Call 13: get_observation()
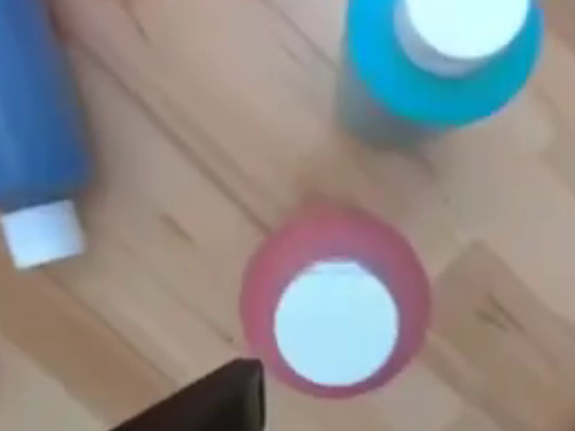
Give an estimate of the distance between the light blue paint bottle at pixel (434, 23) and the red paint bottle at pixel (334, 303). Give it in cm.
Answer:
about 6.2 centimetres
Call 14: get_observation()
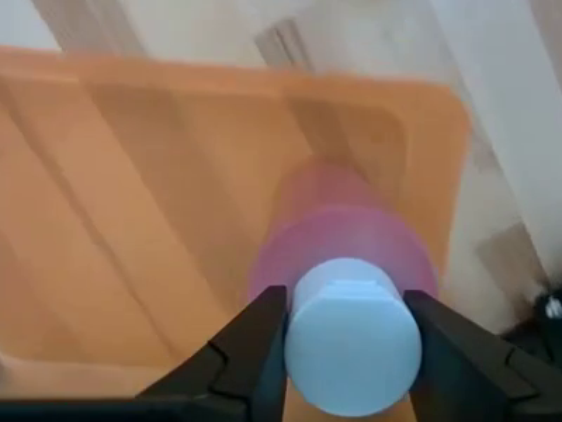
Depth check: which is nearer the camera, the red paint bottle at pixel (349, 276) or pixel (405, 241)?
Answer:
the red paint bottle at pixel (349, 276)
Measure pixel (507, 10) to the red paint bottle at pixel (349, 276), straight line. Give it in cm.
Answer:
about 20.8 centimetres
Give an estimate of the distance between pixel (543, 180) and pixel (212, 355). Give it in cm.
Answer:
about 24.0 centimetres
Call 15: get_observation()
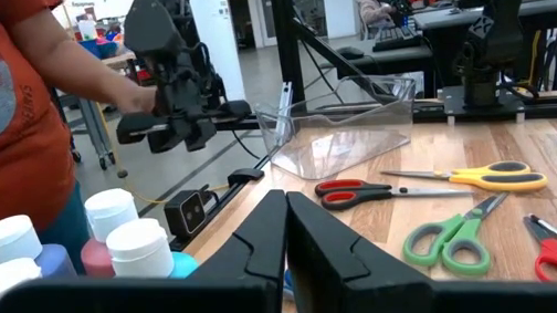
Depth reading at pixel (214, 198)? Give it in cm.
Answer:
about 55.0 centimetres
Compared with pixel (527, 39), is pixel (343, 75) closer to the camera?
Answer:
yep
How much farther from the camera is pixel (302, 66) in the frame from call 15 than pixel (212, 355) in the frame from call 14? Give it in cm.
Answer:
74.7 centimetres
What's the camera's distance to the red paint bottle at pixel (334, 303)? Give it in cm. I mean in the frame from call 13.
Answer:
about 15.3 centimetres
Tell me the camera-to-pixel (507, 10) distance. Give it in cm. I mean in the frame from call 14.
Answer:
about 23.2 centimetres
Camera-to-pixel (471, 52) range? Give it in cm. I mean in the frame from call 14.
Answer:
about 23.7 centimetres
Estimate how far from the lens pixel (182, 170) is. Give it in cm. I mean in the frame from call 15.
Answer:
about 261.9 centimetres
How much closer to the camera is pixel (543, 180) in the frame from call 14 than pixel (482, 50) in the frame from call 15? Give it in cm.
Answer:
38.6 centimetres
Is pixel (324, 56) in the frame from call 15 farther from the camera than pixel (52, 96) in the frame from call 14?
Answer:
yep
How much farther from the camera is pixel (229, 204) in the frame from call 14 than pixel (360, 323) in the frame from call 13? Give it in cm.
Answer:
10.7 centimetres
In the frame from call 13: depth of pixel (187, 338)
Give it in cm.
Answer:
about 32.8 centimetres
